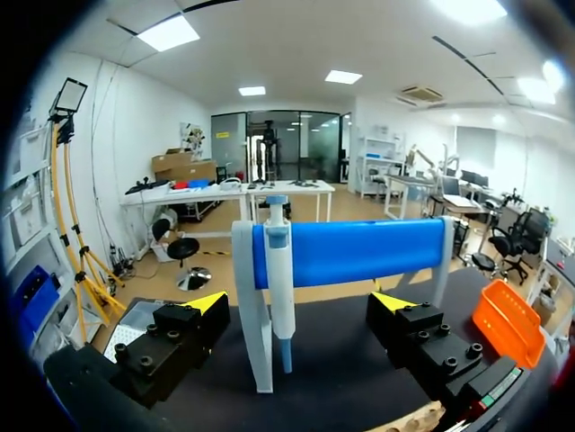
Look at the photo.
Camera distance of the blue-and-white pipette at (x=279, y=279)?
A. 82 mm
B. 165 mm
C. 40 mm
B.

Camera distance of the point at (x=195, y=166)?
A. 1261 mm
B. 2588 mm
B.

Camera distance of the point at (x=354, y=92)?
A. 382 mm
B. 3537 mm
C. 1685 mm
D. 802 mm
B.

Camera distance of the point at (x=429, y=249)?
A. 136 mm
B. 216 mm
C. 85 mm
B.

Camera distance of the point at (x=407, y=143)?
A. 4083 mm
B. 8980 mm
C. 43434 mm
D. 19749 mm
A.

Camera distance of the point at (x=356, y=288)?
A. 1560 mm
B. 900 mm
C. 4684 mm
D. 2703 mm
A.

